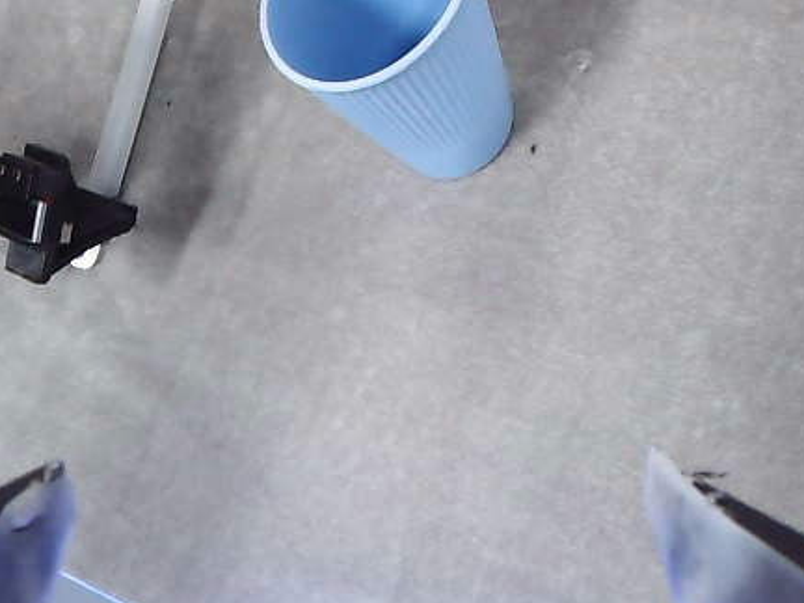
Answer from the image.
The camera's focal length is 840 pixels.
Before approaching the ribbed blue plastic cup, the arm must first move 0.2 in to the right and 2.5 in up.
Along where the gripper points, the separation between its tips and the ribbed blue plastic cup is 10.6 in.
